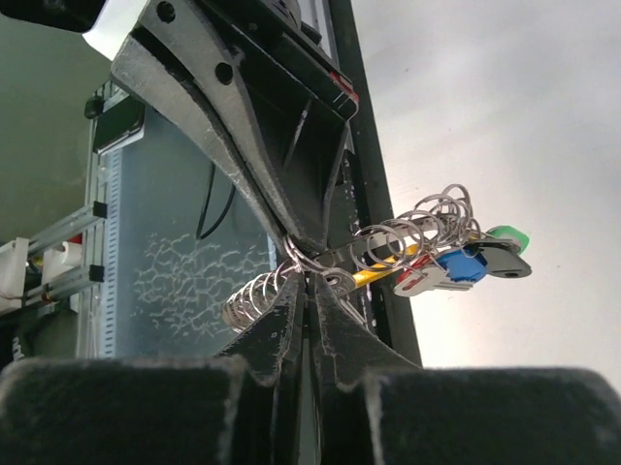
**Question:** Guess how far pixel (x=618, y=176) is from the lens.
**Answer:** 13.4 inches.

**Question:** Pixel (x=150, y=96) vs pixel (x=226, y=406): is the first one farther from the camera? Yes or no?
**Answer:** Yes.

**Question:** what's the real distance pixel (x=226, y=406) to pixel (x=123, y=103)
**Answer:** 35.0 inches.

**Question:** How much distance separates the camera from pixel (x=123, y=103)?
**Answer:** 31.6 inches.

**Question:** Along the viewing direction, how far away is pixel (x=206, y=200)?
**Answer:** 24.5 inches.

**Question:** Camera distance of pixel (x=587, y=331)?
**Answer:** 13.0 inches.

